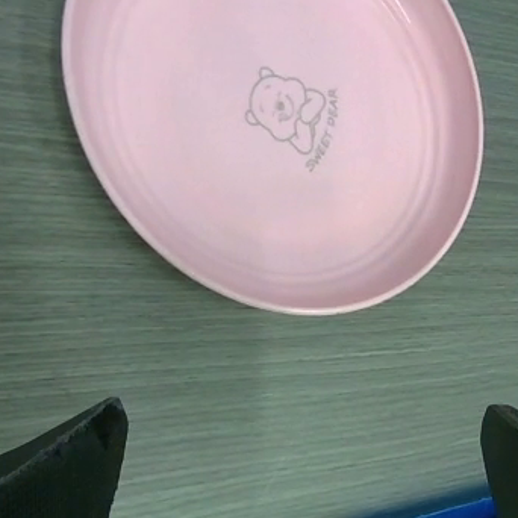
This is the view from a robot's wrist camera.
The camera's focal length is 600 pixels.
The sideways correction needed to align the end effector with the pink plate at pixel (277, 127) is 16 mm left.
Projected onto the approach axis, the distance from the fingertips to the pink plate at pixel (277, 127) comes to 173 mm.
